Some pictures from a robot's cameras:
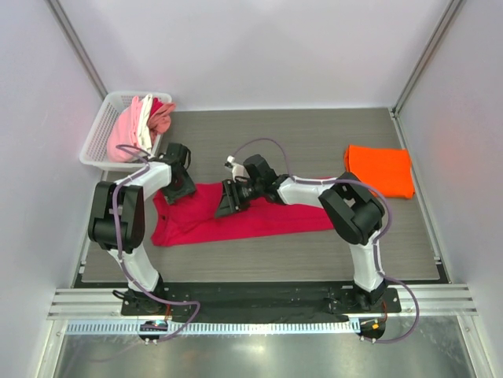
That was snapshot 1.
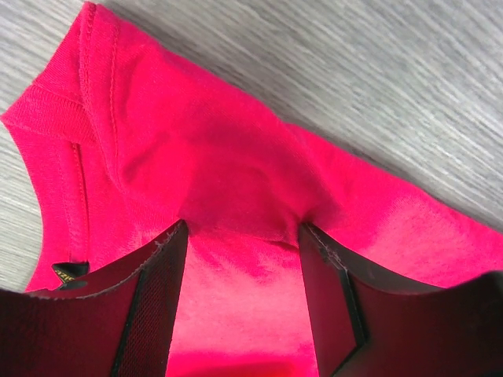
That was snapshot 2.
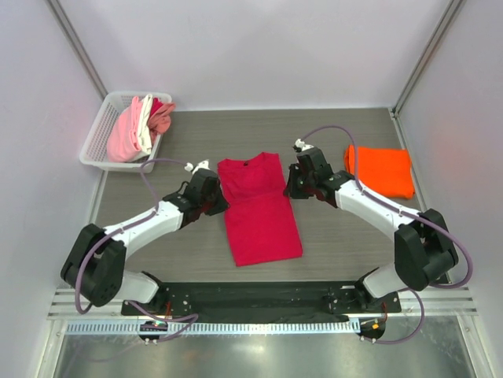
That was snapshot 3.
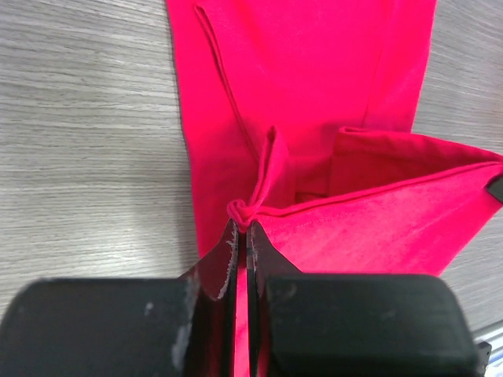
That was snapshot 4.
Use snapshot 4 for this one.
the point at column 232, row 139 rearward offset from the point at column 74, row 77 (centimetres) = 5.1
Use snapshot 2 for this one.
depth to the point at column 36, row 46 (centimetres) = 11.3
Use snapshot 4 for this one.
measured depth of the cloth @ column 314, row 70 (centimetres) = 23.8
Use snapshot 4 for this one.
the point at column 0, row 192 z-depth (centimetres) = 16.5
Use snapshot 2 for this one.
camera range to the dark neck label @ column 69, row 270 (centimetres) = 15.6
